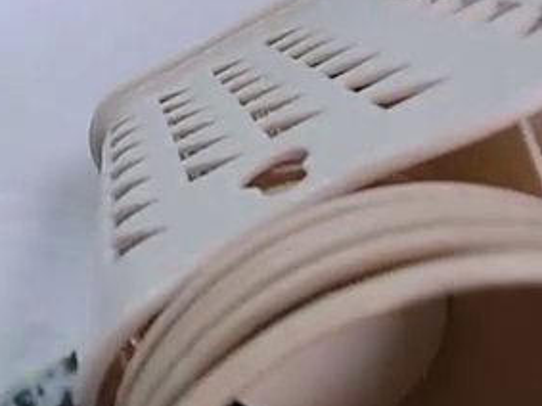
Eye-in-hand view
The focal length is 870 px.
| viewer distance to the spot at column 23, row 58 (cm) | 29.8 |
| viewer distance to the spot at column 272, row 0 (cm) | 28.4 |
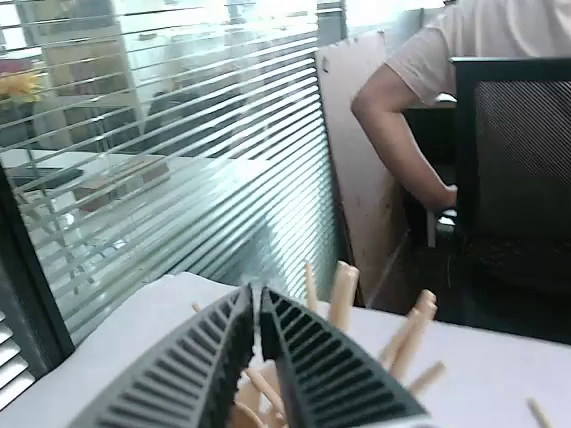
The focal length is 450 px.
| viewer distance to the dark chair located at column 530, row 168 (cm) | 71.9 |
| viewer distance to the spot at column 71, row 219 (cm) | 53.8 |
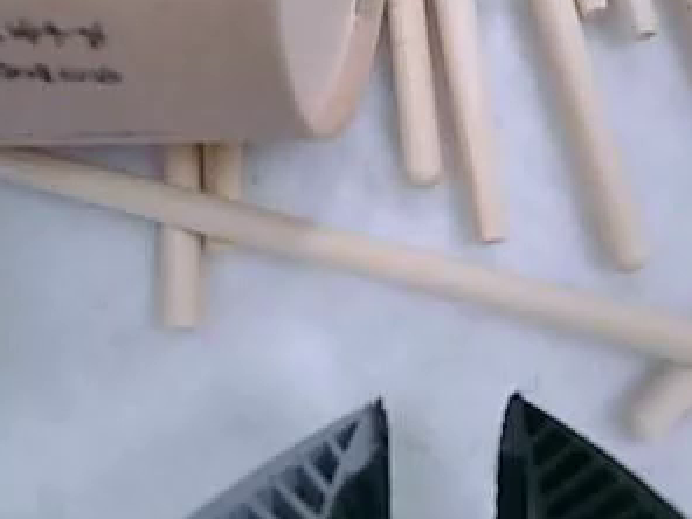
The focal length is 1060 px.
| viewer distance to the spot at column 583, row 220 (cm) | 17.5 |
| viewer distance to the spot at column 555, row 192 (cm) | 17.6 |
